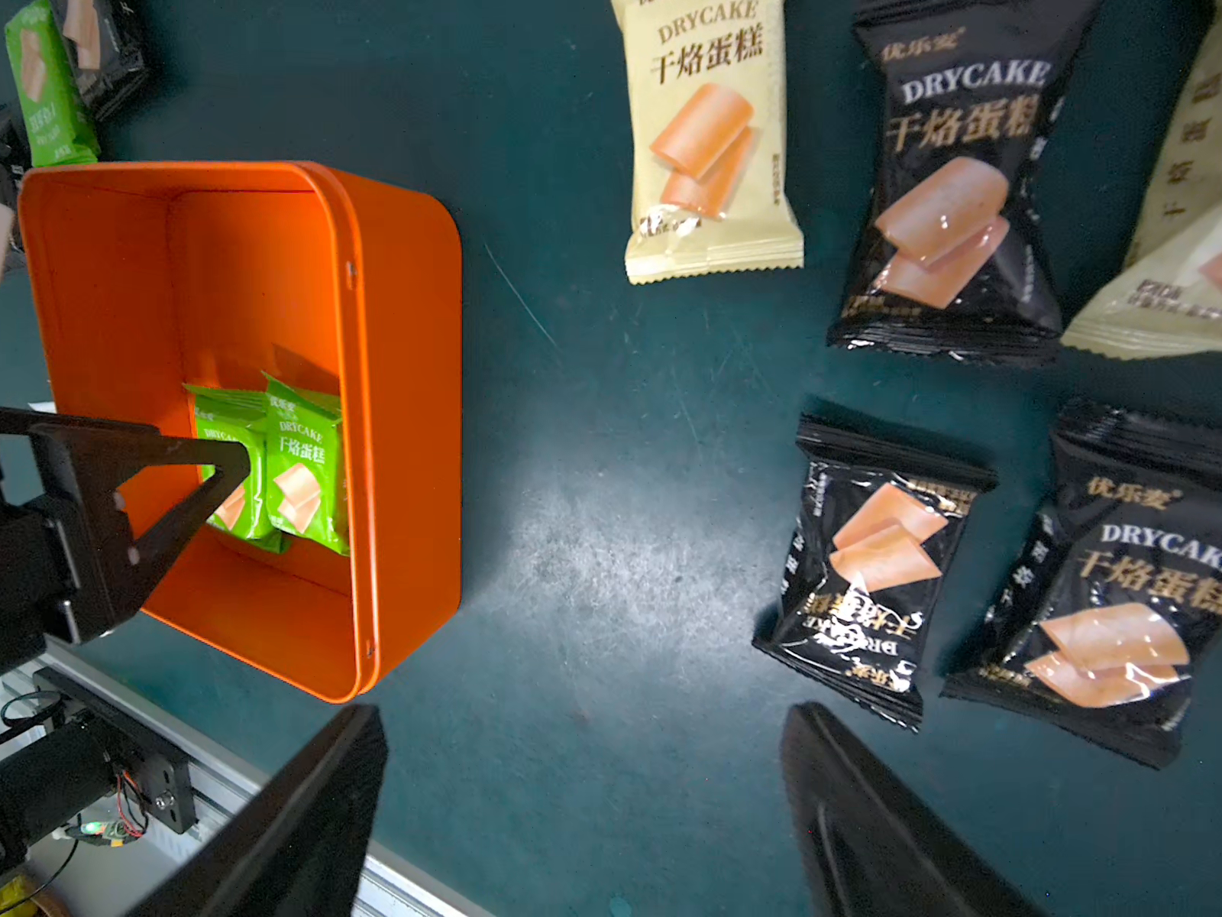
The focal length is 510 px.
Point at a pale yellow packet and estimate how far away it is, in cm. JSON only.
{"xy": [705, 52], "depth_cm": 14.7}
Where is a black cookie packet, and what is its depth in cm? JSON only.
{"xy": [888, 498], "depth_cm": 15.1}
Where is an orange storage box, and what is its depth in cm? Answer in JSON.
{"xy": [206, 272], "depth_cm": 27.2}
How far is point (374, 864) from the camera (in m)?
0.32
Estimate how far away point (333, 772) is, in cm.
8.7
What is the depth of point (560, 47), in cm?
17.8
